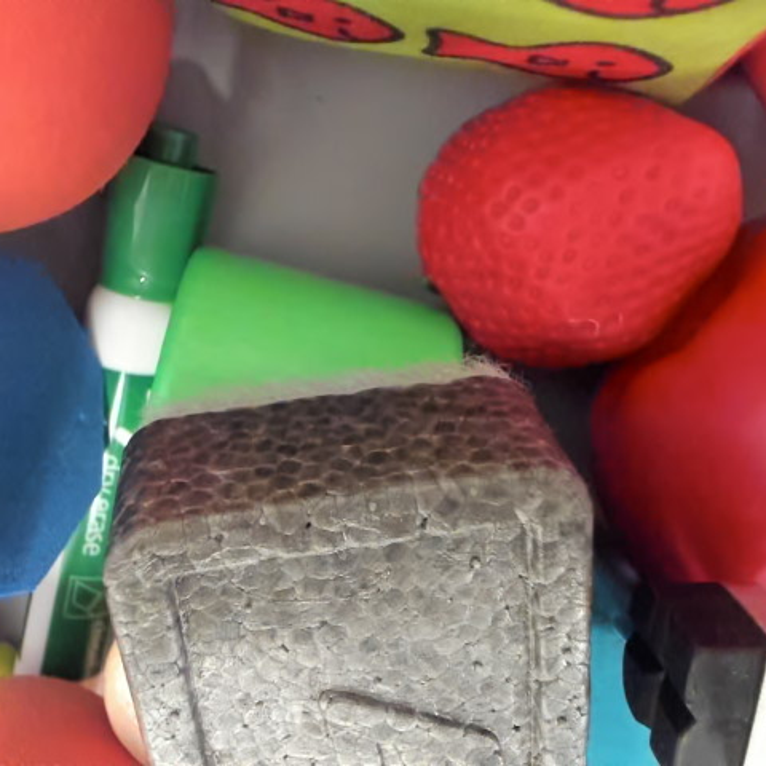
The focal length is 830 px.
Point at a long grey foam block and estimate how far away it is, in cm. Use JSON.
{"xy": [348, 578], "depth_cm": 8.5}
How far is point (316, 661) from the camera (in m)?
0.089
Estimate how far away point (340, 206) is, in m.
0.146
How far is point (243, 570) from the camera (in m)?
0.083
